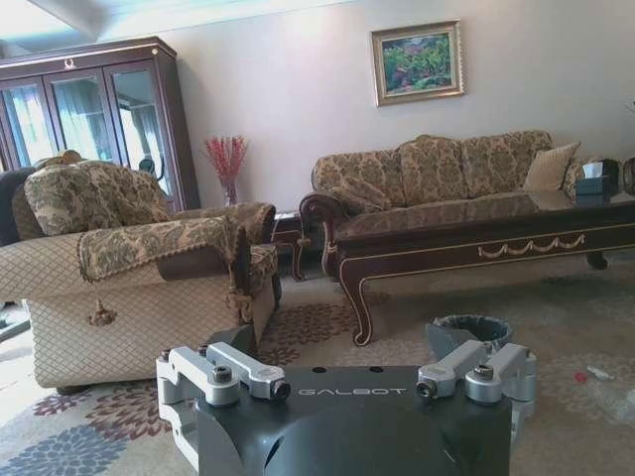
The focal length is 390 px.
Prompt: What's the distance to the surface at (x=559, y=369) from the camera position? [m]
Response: 1.352 m

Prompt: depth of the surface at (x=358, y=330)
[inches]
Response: 69.0 in

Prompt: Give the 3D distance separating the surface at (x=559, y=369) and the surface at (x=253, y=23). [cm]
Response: 348.8 cm

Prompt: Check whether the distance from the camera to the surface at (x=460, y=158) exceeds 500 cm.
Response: Nope

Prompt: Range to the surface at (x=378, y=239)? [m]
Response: 1.643 m

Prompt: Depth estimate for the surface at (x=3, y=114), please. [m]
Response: 3.209 m

